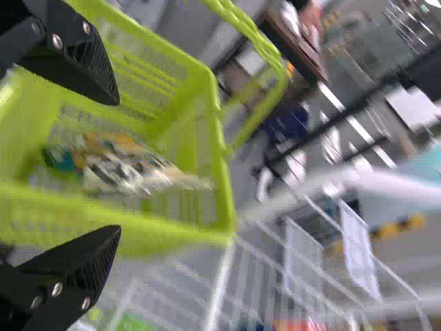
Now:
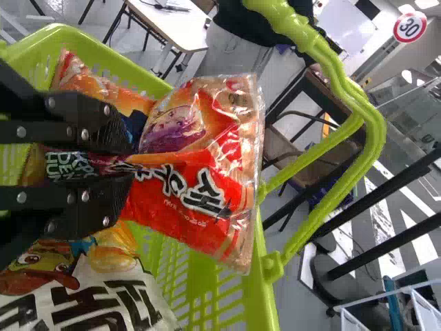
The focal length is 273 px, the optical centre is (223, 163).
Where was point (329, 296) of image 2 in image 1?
hidden
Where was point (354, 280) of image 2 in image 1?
hidden
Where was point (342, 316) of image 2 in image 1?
[288, 224]
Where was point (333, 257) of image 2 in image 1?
[286, 181]
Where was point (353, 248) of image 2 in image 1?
[304, 174]
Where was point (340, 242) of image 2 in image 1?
[293, 168]
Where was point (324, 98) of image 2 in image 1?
[278, 38]
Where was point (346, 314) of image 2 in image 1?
[291, 223]
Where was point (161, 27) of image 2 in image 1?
out of view
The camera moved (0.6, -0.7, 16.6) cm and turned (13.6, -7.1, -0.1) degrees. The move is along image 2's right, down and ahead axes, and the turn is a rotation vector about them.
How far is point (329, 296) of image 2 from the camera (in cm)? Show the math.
Match in image 1: hidden, so can't triangulate
Depth ≈ 170.2 cm
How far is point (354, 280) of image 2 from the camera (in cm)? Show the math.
Match in image 1: hidden, so can't triangulate
Depth ≈ 192.9 cm
